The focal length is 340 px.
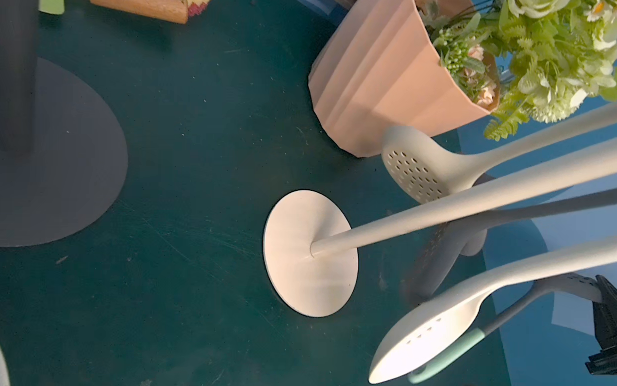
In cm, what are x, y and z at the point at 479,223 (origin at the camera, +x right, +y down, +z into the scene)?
(13.2, 2.2, 24.7)

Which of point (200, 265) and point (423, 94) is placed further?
point (423, 94)

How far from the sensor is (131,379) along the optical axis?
0.823ft

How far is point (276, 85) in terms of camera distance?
0.42m

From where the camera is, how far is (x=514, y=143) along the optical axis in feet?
0.80

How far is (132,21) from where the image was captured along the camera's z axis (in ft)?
1.08

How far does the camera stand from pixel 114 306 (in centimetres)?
25.8

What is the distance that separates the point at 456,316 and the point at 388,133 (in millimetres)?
159

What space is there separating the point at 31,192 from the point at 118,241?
0.205ft

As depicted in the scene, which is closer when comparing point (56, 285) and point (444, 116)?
point (56, 285)

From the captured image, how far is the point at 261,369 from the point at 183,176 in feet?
0.60

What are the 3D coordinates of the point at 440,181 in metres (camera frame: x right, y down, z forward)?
(0.115, -0.008, 0.282)

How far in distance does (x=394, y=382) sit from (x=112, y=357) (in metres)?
0.32

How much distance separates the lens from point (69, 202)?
0.26 meters

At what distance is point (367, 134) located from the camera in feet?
1.39

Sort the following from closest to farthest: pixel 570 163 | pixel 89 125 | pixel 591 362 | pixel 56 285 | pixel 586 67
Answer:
pixel 570 163 < pixel 56 285 < pixel 89 125 < pixel 586 67 < pixel 591 362

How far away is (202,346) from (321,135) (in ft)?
0.90

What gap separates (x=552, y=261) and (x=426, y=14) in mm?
256

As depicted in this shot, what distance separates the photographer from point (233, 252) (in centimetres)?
32.8

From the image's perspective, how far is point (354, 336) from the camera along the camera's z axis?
1.286 ft

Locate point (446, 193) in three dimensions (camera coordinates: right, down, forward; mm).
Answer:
(121, 1, 286)

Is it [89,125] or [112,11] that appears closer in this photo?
[89,125]

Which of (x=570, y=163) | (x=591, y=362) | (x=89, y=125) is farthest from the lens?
(x=591, y=362)
